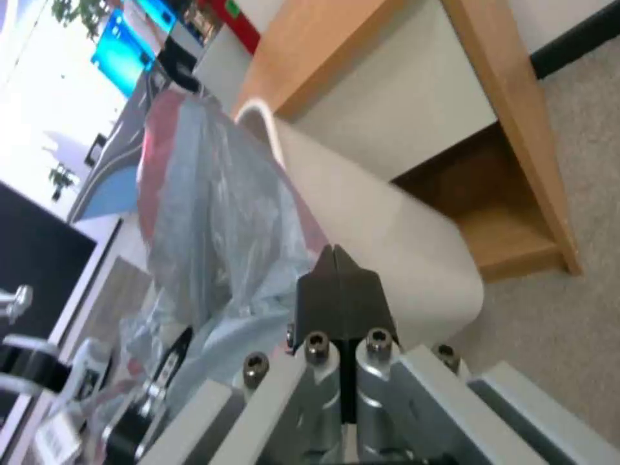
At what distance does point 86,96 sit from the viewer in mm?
4624

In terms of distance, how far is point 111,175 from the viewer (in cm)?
468.1

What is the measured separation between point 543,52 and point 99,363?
253.4cm

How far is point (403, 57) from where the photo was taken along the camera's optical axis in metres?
0.326

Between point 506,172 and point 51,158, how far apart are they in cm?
567.2

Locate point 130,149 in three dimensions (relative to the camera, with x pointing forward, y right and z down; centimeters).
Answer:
(461.6, -264.8, -91.5)

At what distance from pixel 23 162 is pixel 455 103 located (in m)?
5.763

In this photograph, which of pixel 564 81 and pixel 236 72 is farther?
pixel 236 72

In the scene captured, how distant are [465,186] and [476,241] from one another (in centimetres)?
9.7

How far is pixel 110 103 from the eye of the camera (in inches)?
188.54

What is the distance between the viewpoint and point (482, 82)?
12.75 inches

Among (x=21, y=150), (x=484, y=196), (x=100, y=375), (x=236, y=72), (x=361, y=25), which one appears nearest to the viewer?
(x=361, y=25)

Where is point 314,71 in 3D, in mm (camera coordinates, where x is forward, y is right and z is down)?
(343, 5, -132)

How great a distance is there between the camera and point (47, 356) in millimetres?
1797

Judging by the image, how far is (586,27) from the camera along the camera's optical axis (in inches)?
23.94

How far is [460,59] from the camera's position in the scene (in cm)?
31.6

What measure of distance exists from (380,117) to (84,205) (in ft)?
18.036

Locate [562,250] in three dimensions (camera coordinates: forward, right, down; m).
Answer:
(0.458, 0.371, 0.021)

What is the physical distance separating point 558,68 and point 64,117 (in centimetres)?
567.8

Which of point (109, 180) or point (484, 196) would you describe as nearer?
point (484, 196)

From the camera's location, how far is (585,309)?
1.500 ft

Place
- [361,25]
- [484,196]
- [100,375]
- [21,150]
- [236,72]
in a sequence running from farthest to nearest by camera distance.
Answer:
[21,150]
[100,375]
[236,72]
[484,196]
[361,25]
